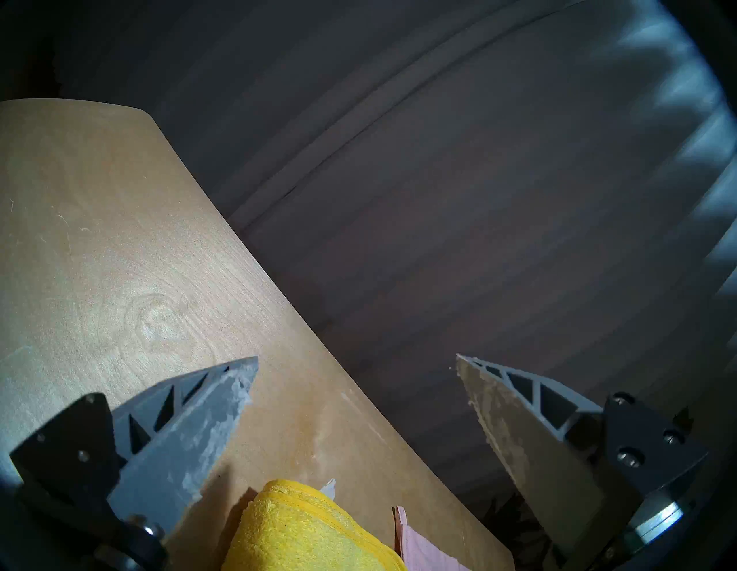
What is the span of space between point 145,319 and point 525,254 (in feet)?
3.101

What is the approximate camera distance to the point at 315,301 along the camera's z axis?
98.4 centimetres

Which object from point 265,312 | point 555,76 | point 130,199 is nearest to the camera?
point 130,199

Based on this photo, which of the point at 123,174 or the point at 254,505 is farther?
the point at 123,174

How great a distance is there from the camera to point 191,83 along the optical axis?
789mm

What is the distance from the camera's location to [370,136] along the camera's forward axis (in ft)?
2.627

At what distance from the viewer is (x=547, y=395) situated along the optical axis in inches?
2.88

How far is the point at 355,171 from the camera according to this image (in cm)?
83.6

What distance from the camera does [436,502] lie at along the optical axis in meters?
0.421

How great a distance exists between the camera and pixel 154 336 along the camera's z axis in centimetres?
20.3

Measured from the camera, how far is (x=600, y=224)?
0.787 m

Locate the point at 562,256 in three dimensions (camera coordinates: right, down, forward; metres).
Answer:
(0.633, -0.089, 0.832)

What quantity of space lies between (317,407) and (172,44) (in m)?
1.224

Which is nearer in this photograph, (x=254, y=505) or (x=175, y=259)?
(x=254, y=505)

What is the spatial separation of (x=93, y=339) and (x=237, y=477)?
0.146 meters

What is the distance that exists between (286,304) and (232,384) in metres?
0.304

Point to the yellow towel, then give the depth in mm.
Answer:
(304,529), 152 mm

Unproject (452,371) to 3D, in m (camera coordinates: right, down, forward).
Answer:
(0.322, 0.317, 0.995)
